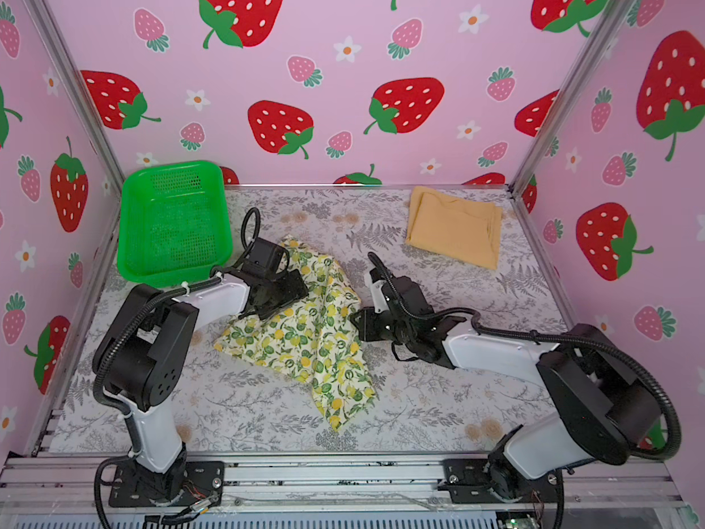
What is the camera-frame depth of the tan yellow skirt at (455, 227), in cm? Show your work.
Edges: (409, 214), (501, 240)
Physical size ≈ 25.2 cm
Size in pixels = √((501 - 409)² + (240 - 214)²) = 96 px
Focal length ≈ 410 px
Depth = focal length × physical size / size in pixels = 410 × 25.2 / 96 = 107.6 cm
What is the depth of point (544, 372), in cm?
47.5
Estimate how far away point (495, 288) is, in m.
1.027
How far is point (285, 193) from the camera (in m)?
1.225
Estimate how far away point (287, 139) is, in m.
1.151
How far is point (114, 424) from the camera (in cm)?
82.4
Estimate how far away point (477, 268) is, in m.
1.062
